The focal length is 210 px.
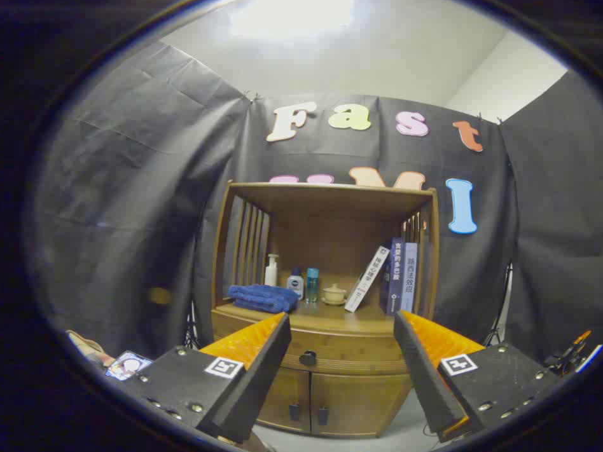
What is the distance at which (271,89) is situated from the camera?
4.522 feet

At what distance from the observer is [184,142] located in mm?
811

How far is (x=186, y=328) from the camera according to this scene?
78.1cm

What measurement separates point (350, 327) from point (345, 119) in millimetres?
1181

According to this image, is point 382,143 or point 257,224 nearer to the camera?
point 257,224

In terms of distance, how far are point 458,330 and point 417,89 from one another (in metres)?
2.048

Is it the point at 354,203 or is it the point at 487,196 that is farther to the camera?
the point at 487,196

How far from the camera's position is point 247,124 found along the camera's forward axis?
1185 millimetres

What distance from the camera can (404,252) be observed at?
0.529 meters

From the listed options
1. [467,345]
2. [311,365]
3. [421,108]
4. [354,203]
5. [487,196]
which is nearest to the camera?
[467,345]

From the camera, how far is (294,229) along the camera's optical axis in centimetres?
86.4

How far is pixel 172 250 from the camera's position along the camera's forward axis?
2.607 feet

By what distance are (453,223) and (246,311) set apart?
0.909m

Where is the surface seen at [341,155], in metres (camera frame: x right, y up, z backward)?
(0.185, 0.409, -0.979)

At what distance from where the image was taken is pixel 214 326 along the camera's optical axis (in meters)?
0.464

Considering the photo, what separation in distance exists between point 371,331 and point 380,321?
0.277 ft

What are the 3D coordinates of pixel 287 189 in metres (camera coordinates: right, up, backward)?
(-0.039, 0.113, -0.554)

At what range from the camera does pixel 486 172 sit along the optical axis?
29.72 inches

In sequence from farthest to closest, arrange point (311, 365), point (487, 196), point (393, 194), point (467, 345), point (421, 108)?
point (421, 108) > point (487, 196) > point (393, 194) > point (311, 365) > point (467, 345)

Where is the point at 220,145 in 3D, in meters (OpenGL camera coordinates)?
(-0.482, 0.517, -1.037)

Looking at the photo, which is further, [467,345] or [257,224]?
[257,224]

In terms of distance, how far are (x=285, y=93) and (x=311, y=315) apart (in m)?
1.701

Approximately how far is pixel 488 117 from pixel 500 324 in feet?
5.327
